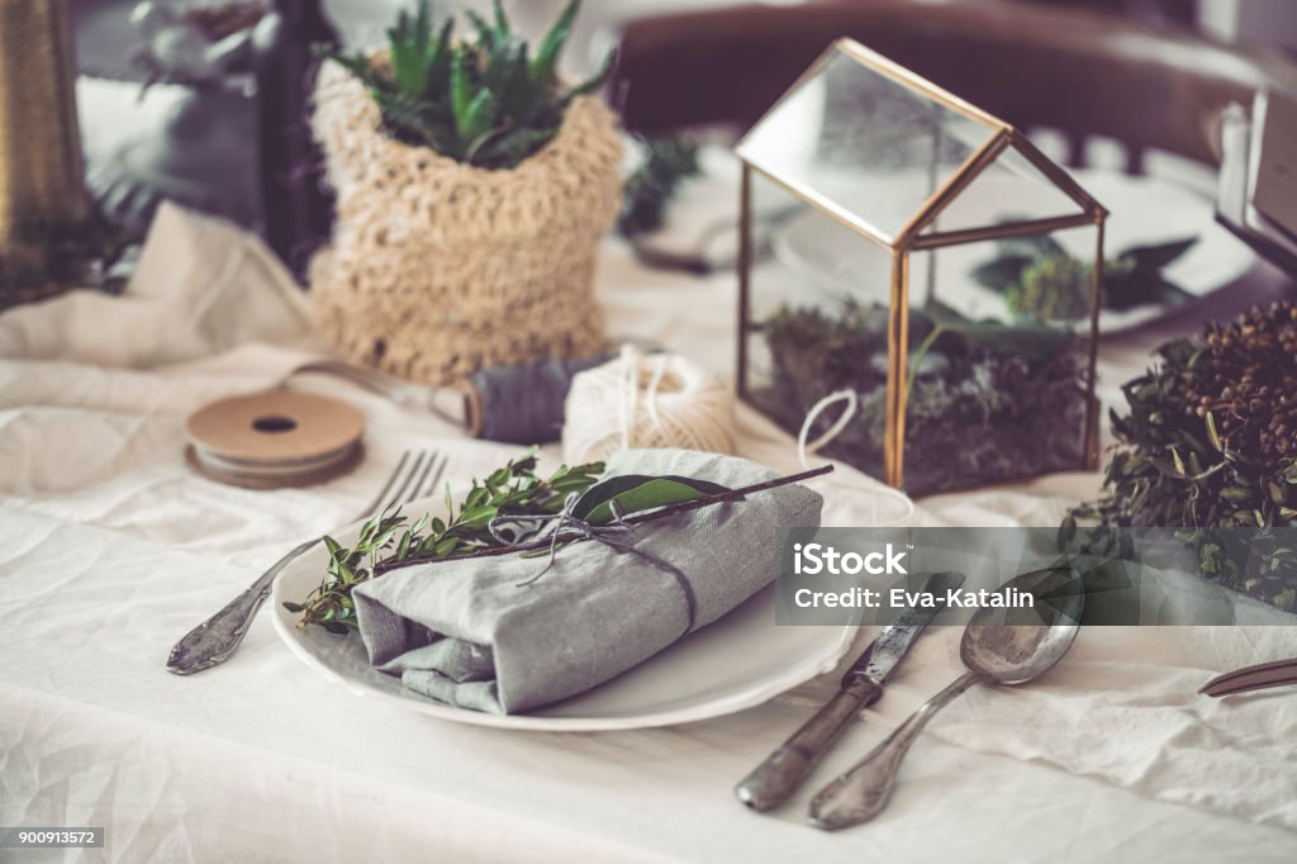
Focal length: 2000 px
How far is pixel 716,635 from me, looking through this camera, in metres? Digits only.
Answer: 0.830
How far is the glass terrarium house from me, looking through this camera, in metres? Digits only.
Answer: 1.056
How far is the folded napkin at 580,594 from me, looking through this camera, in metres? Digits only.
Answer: 0.786
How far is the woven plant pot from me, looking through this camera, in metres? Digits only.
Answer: 1.046
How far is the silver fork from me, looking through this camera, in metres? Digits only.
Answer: 0.858
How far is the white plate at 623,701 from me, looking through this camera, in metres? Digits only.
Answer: 0.791
